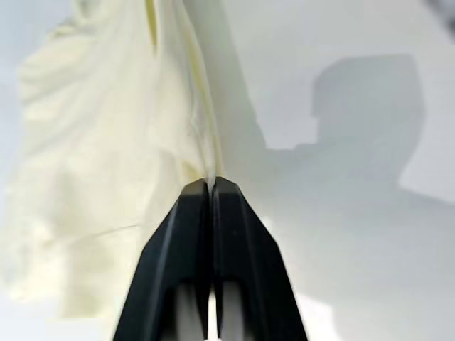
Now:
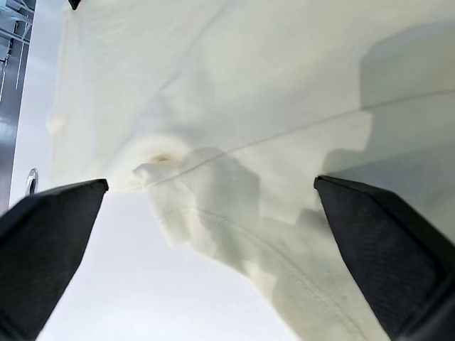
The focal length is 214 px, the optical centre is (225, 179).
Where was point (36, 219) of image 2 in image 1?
on the gripper
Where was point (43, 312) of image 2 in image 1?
on the gripper
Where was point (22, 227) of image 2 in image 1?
on the gripper
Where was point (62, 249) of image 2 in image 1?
on the gripper
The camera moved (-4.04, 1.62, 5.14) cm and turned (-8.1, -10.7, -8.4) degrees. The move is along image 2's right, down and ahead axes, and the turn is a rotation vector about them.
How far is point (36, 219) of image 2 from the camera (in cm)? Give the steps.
Same point in image 1: it moves with the camera, so can't triangulate
Depth ≈ 5.9 cm
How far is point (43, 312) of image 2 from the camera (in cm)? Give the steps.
Same point in image 1: it moves with the camera, so can't triangulate
Depth ≈ 6.1 cm
